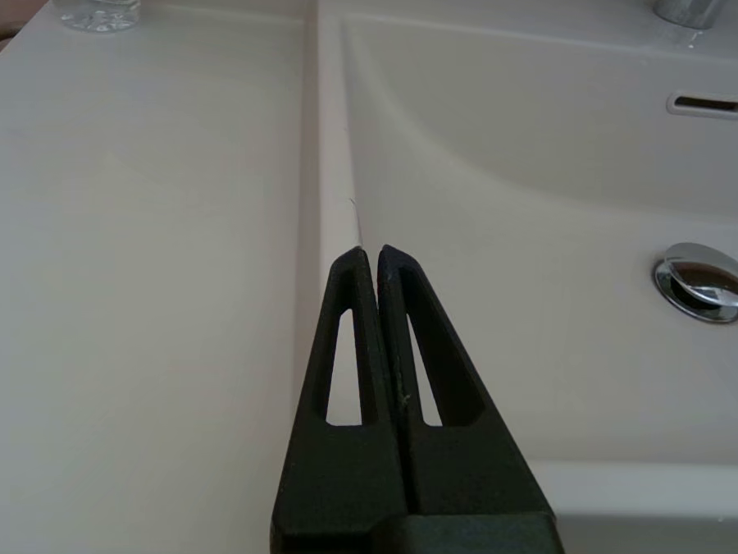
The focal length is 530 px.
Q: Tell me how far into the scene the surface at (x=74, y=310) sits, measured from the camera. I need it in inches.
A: Around 9.0 inches.
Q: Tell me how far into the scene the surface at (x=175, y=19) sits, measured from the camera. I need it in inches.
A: Around 17.5 inches.
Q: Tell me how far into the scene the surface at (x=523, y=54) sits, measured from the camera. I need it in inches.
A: Around 15.6 inches.
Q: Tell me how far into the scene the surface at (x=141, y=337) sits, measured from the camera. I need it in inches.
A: Around 9.0 inches.
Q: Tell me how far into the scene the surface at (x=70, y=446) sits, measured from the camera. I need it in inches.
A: Around 7.4 inches.
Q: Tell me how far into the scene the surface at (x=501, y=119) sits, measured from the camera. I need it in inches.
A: Around 16.5 inches.
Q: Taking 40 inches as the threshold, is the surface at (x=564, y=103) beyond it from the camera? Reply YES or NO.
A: NO.
